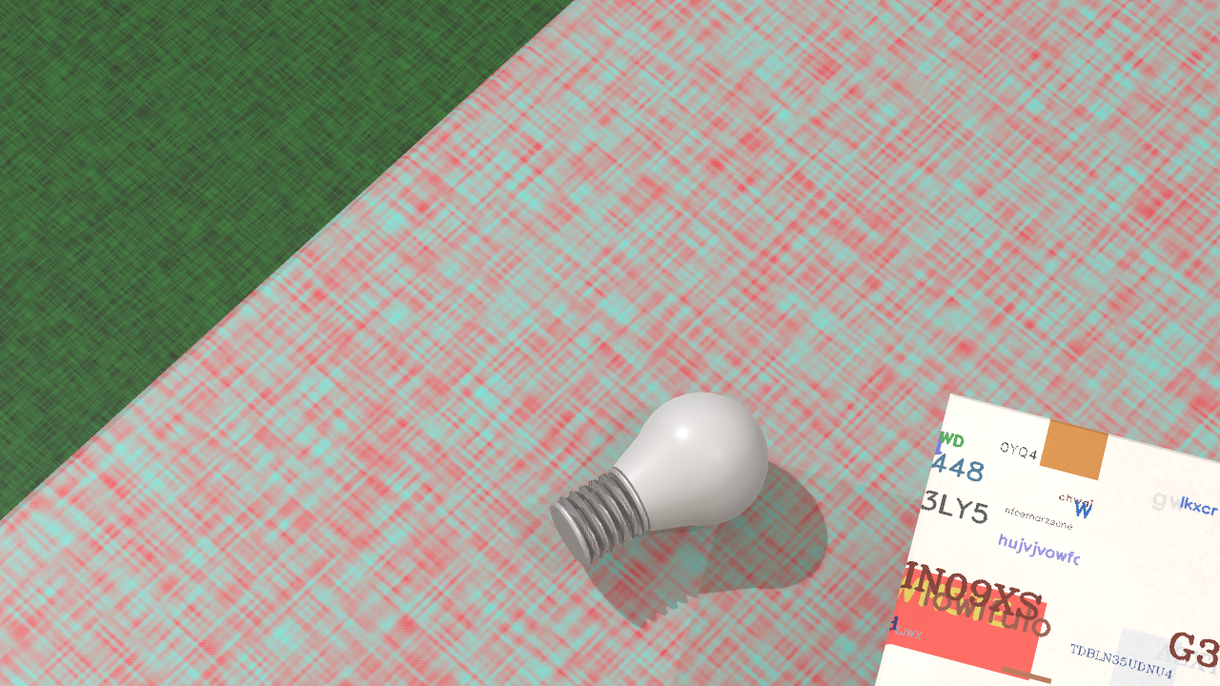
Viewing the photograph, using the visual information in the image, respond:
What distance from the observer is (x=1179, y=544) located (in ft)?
1.797

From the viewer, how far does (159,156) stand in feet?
5.221

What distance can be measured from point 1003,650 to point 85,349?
3.458ft

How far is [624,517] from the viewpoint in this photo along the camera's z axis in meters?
0.608

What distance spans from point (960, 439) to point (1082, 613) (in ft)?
0.121

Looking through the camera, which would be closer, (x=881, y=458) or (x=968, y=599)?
(x=968, y=599)

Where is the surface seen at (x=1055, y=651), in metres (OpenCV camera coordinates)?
(0.074, 0.051, 0.539)

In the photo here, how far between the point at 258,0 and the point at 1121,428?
105.1cm

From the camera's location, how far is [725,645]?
0.615 m

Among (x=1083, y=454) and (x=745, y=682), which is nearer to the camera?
(x=1083, y=454)

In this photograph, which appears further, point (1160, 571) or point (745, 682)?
point (745, 682)

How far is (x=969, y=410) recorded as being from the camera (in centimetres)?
55.8

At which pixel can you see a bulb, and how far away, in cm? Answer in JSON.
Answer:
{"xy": [669, 476], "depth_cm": 60.7}

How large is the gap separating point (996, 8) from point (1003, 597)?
17.7cm

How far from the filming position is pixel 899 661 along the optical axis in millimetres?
537

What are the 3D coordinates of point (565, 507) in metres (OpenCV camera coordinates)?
(-0.008, 0.031, 0.609)

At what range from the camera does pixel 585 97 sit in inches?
26.30

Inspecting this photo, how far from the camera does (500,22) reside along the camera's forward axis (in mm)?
1629
